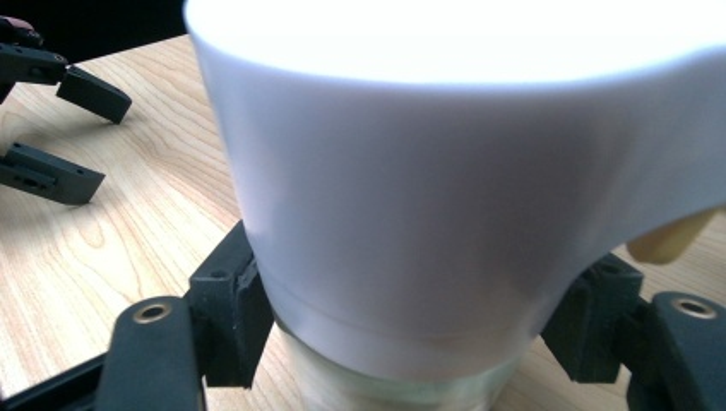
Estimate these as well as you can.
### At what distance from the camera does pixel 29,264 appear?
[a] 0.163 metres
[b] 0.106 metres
[a] 0.163 metres

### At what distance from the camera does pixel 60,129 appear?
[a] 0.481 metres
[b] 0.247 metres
[b] 0.247 metres

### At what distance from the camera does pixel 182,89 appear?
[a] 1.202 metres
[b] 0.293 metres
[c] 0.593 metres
[b] 0.293 metres

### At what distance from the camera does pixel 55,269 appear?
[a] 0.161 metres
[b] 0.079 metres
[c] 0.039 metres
[a] 0.161 metres

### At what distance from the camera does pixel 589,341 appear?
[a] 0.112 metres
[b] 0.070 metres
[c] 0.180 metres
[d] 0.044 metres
[b] 0.070 metres

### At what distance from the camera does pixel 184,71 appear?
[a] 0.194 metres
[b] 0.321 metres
[b] 0.321 metres

